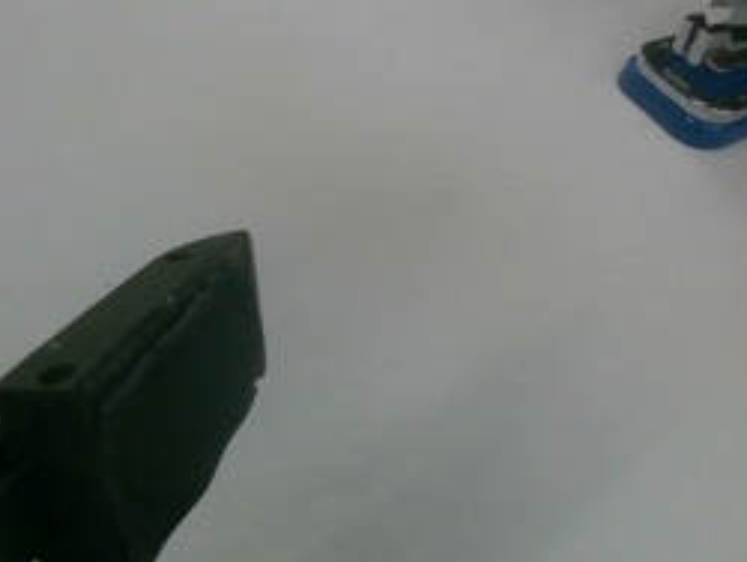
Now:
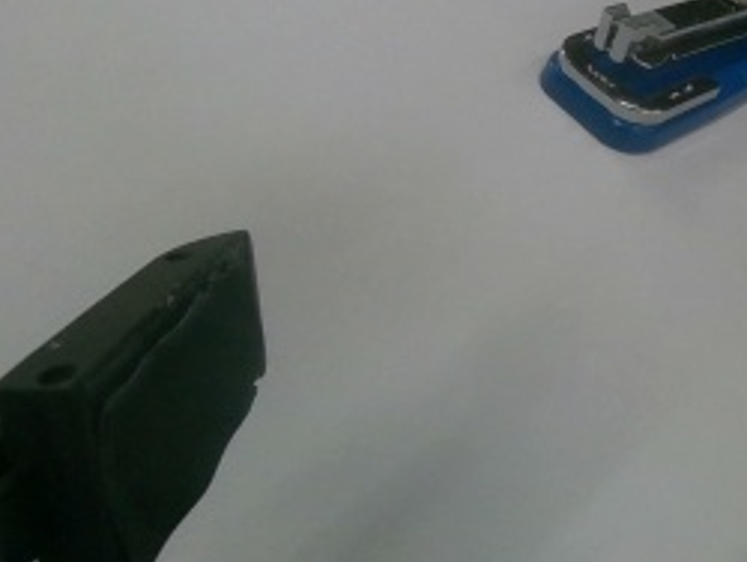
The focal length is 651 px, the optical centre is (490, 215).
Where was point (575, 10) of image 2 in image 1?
[652, 20]
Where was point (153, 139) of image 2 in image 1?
[280, 108]
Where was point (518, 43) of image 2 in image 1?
[597, 47]
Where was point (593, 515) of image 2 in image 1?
[671, 446]
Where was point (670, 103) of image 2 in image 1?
[740, 105]
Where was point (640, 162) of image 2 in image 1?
[709, 158]
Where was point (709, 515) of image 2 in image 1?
out of view
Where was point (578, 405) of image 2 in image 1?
[656, 355]
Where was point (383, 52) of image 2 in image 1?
[476, 48]
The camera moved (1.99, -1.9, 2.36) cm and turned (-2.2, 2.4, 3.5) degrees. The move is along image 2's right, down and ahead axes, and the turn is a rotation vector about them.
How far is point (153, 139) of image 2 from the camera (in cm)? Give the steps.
In image 1: (280, 108)
Lens distortion: small
With the camera's turn undone = (280, 108) rotated by (2.2, -2.4, -3.5) degrees = (241, 95)
Shift in x = 241 - 153 = 88 px
Pixels from centre = 241 - 490 = -249 px
Depth = (focal length · move right - pixels from centre · move ahead) / shift = (651 · 1.99 - (-249) · 2.36) / 88 = (1295.49 - (-587.64)) / 88 = 1883.13 / 88 = 21.4 cm
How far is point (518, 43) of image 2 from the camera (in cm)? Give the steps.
In image 1: (597, 47)
Lens distortion: small
With the camera's turn undone = (597, 47) rotated by (2.2, -2.4, -3.5) degrees = (559, 16)
Shift in x = 559 - 518 = 41 px
Pixels from centre = 559 - 490 = 69 px
Depth = (focal length · move right - pixels from centre · move ahead) / shift = (651 · 1.99 - 69 · 2.36) / 41 = (1295.49 - 162.84) / 41 = 1132.65 / 41 = 27.6 cm
